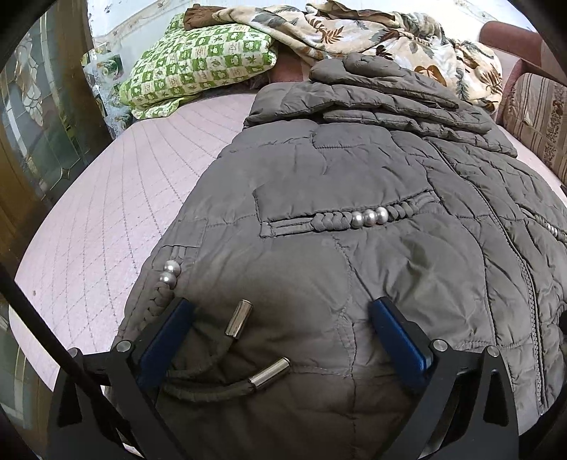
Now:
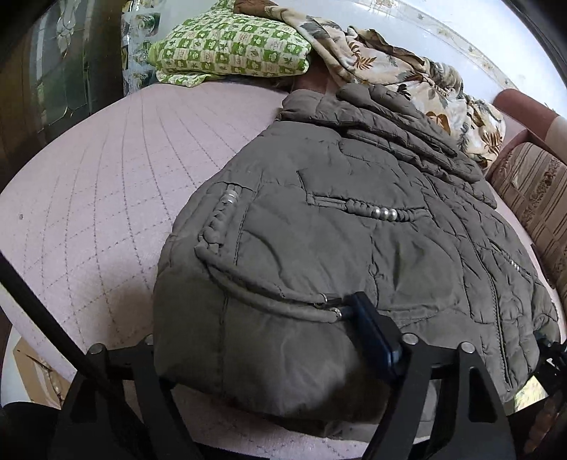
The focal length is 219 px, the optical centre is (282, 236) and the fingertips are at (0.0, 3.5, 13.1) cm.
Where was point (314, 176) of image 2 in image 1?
[272, 194]
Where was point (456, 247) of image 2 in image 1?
[475, 237]
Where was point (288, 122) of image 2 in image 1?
[253, 128]
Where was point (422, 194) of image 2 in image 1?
[424, 169]
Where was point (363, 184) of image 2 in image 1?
[341, 182]
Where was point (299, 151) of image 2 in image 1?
[258, 165]
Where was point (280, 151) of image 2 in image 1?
[235, 172]
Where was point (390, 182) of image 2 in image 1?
[378, 167]
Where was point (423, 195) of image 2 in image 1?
[425, 171]
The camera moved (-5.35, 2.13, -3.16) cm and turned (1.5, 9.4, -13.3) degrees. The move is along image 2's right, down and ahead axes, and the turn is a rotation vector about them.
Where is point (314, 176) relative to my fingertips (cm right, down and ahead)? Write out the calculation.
Same point in image 1: (272, 194)
Lens distortion: small
With the camera's turn undone = (272, 194) rotated by (-1.5, -9.4, 13.3) degrees = (245, 194)
Shift in x = 245 - 314 = -69 px
Pixels from centre = 245 - 282 = -37 px
Depth = (focal length * move right - pixels from centre * move ahead) / shift = (219 * (-5.35) - (-37) * (-3.16)) / (-69) = (-1171.65 - 116.92) / (-69) = -1288.57 / (-69) = 18.7 cm
Right of the camera: about 2.9 cm
Down from the camera: about -5.3 cm
Offset = (right, down, depth) - fingertips = (2.9, -5.3, 18.7) - (0.0, 3.5, 13.1) = (2.9, -8.8, 5.6) cm
Between the fingers? no
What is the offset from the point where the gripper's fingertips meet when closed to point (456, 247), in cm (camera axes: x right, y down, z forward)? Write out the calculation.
Same point in image 1: (475, 237)
Lens distortion: too large to triangulate
Estimated depth: about 15.6 cm
Right of the camera: about 16.2 cm
Down from the camera: about 1.0 cm
Offset = (right, down, depth) - fingertips = (16.2, 1.0, 15.6) - (0.0, 3.5, 13.1) = (16.2, -2.5, 2.5) cm
Between the fingers? no
